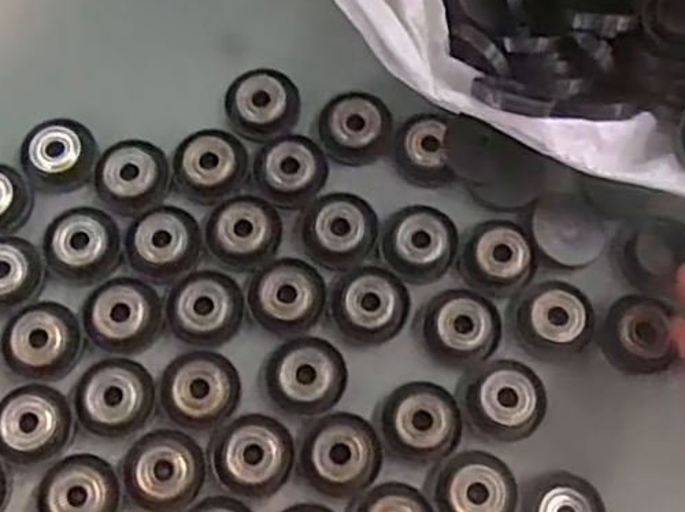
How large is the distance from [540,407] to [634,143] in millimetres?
114

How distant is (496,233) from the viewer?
1.132 ft

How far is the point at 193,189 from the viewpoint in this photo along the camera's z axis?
1.180 feet

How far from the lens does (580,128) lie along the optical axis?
32.9 cm

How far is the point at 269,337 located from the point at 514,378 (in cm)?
10.0

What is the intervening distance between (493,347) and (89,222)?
0.577 feet

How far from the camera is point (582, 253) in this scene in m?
0.350

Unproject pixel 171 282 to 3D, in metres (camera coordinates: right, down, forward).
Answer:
(-0.071, 0.011, 0.347)

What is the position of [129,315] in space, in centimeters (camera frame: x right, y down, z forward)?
(-8.7, 2.4, 34.1)

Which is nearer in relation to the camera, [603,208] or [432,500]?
[432,500]

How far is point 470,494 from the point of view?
1.037 feet

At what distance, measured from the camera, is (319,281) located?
34.5 cm

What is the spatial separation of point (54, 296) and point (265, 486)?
0.118 m

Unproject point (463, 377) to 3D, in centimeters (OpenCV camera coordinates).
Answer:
(5.0, 5.0, 33.8)

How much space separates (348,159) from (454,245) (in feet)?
0.197

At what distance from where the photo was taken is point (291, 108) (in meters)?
0.372

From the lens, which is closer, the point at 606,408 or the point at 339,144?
the point at 606,408

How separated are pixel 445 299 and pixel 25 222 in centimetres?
18.2

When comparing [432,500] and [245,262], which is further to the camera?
[245,262]

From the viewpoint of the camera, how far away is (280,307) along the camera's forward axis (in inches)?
13.43

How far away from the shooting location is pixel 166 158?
14.26 inches
